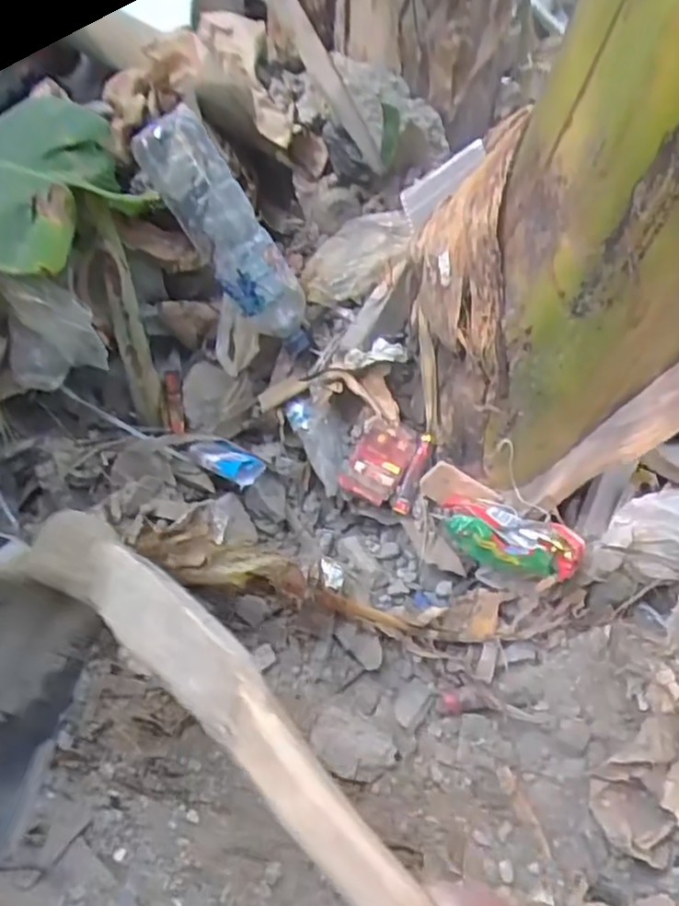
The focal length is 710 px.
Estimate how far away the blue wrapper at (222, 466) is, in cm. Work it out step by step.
Edges: (193, 442), (259, 478)
Real size: about 10.2 cm
Size in pixels = sqrt((259 - 193)^2 + (478 - 442)^2) = 75 px
Depth = focal length * real size / size in pixels = 710 * 10.2 / 75 = 96.6 cm
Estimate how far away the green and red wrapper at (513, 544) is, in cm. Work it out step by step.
Edges: (442, 520), (583, 557)
Real size: about 18.7 cm
Size in pixels = sqrt((583 - 442)^2 + (557 - 520)^2) = 146 px
Depth = focal length * real size / size in pixels = 710 * 18.7 / 146 = 90.9 cm
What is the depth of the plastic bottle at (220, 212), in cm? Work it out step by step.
Edges: (155, 119), (299, 349)
Real size: about 33.3 cm
Size in pixels = sqrt((299 - 155)^2 + (349 - 119)^2) = 271 px
Depth = focal length * real size / size in pixels = 710 * 33.3 / 271 = 87.2 cm
